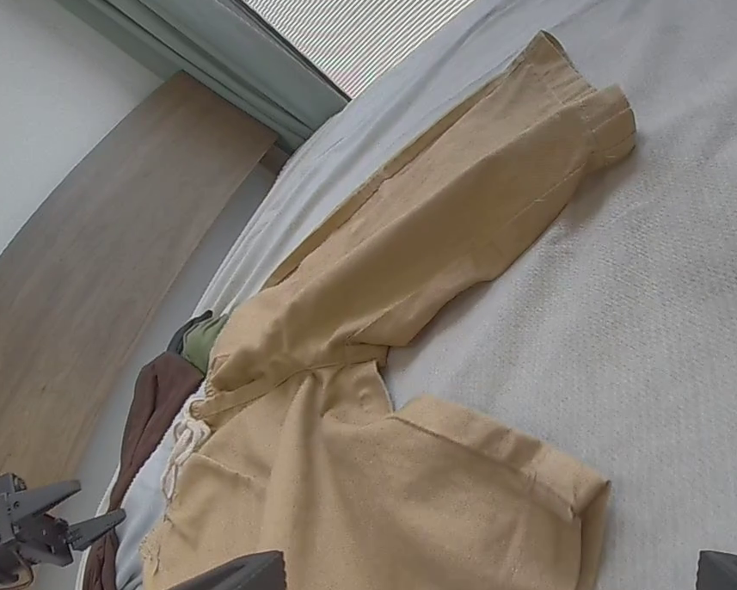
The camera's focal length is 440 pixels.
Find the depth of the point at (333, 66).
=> approx. 133.4 cm
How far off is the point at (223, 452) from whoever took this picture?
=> approx. 36.5 cm
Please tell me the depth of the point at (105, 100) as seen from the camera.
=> approx. 124.8 cm
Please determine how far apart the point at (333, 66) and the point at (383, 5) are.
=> approx. 26.1 cm
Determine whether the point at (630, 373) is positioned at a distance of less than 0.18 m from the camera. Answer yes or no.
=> yes
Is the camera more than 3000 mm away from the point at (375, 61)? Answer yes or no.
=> no
